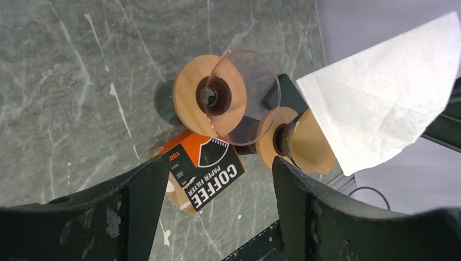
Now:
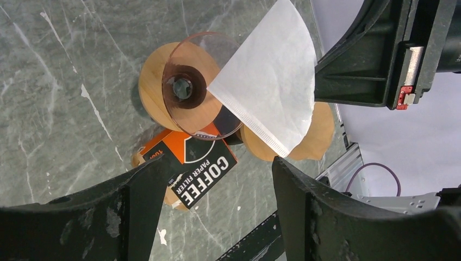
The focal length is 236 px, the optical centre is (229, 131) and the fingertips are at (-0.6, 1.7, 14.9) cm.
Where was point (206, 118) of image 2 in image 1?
[228, 126]
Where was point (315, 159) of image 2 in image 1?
[323, 173]
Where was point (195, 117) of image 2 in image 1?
[220, 123]
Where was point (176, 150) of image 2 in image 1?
[192, 153]
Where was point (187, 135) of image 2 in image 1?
[204, 140]
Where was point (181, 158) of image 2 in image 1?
[195, 162]
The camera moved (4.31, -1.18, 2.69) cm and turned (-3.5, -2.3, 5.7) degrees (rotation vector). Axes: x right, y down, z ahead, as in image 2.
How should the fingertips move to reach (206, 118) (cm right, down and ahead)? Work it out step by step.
In image 1: (228, 126)
Lens distortion: small
Without the rotation = (228, 126) rotated by (3.5, 2.3, -5.7) degrees = (236, 111)
Parallax in x = 236 - 206 = 30 px
Pixels from centre = 236 - 229 = 7 px
Depth = (focal length × move right - pixels from centre × move ahead) / parallax = (236 × 4.31 - 7 × 2.69) / 30 = (1017.16 - 18.83) / 30 = 998.33 / 30 = 33.3 cm
Right of the camera = (x - centre x) × depth / focal length = (206 - 229) × 33.3 / 236 = -3.2 cm
Down from the camera = (y - centre y) × depth / focal length = (118 - 131) × 33.3 / 236 = -1.8 cm
Offset = (right, down, depth) - fingertips = (-3.2, -1.8, 33.3) - (-0.6, 1.7, 14.9) = (-2.6, -3.5, 18.4) cm
Between the fingers? no
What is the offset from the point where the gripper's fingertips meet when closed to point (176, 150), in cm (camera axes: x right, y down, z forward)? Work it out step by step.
In image 1: (192, 153)
Lens distortion: small
Without the rotation = (192, 153) rotated by (3.5, 2.3, -5.7) degrees = (203, 142)
Parallax in x = 203 - 176 = 27 px
Pixels from centre = 203 - 229 = -26 px
Depth = (focal length × move right - pixels from centre × move ahead) / parallax = (236 × 4.31 - (-26) × 2.69) / 27 = (1017.16 - (-69.94)) / 27 = 1087.1 / 27 = 40.3 cm
Right of the camera = (x - centre x) × depth / focal length = (176 - 229) × 40.3 / 236 = -9.1 cm
Down from the camera = (y - centre y) × depth / focal length = (150 - 131) × 40.3 / 236 = 3.2 cm
Offset = (right, down, depth) - fingertips = (-9.1, 3.2, 40.3) - (-0.6, 1.7, 14.9) = (-8.5, 1.5, 25.4) cm
Between the fingers? no
